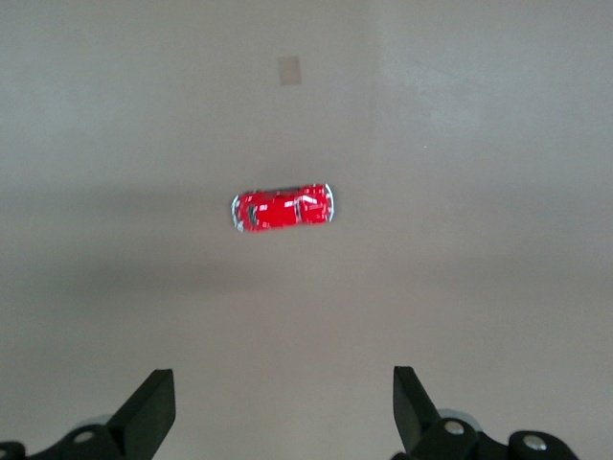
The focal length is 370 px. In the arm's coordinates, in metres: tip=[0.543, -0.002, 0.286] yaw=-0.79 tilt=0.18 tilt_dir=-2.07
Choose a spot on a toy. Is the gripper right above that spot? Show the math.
Toy: at (283, 208)
Where the gripper would land: (287, 226)
Error right in the image ~ -0.003 m
Error up in the image ~ 0.021 m
Image right, in the arm's axes = (cos(yaw), sin(yaw)) = (cos(-0.79), sin(-0.79)) = (0.704, -0.710)
Image up, in the arm's axes = (-sin(yaw), cos(yaw)) = (0.710, 0.704)
Move = error right * image right + error up * image up = -0.003 * (0.704, -0.710) + 0.021 * (0.710, 0.704) = (0.013, 0.017) m
Target = tip + move = (0.543, -0.002) + (0.013, 0.017) = (0.556, 0.015) m
Distance to move = sqrt(0.013**2 + 0.017**2) = 0.021 m
Lined up (within 0.02 m)? 0.021 >= 0.02, so no
